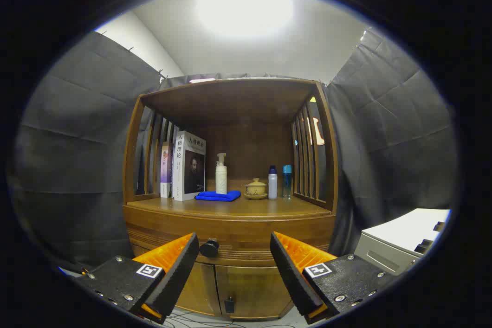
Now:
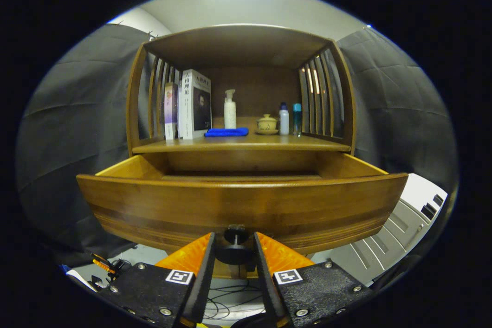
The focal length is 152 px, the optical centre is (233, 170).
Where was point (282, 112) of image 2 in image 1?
[271, 175]
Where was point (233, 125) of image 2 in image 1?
[224, 190]
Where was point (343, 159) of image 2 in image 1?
[325, 223]
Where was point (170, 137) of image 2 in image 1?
[165, 195]
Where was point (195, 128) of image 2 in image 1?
[186, 192]
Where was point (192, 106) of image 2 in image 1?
[184, 169]
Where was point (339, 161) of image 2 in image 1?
[322, 226]
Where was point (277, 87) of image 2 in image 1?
[269, 147]
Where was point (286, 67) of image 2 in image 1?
[278, 122]
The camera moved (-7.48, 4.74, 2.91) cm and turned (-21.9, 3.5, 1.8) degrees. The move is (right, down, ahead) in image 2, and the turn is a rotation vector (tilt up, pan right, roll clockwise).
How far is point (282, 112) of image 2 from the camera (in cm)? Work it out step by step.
Match in image 1: (271, 175)
Lens distortion: too large to triangulate
Depth by eye ≈ 48.1 cm
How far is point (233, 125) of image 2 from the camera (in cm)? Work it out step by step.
Match in image 1: (224, 190)
Lens distortion: too large to triangulate
Depth by eye ≈ 53.1 cm
